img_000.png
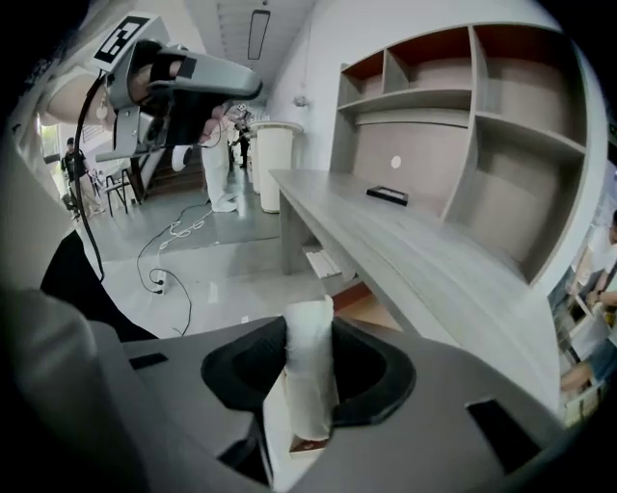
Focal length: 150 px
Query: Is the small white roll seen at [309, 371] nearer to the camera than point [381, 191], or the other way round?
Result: the small white roll seen at [309, 371]
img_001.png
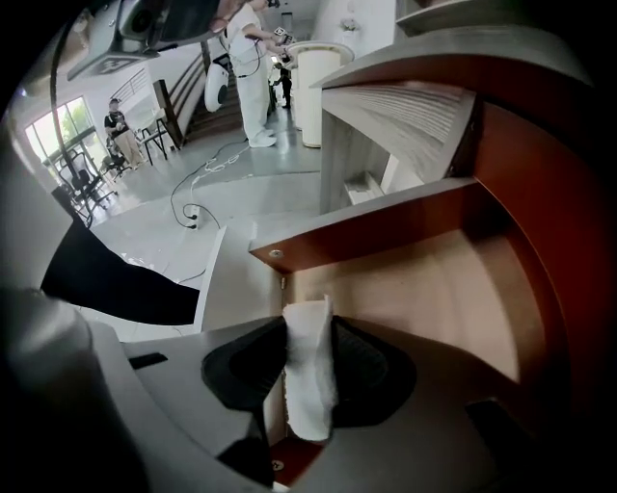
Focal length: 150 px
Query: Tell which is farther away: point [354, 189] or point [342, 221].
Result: point [354, 189]
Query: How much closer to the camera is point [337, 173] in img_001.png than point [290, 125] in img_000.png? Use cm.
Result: 22.7 centimetres
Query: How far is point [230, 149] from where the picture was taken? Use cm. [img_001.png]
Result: 110.0 centimetres
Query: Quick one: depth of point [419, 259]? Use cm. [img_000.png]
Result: 14.9 centimetres
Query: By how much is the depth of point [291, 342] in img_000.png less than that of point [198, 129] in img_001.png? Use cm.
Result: 154.4 centimetres
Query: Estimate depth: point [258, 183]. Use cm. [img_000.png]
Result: 164.8 centimetres
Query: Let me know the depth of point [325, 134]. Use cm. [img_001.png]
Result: 53.5 centimetres
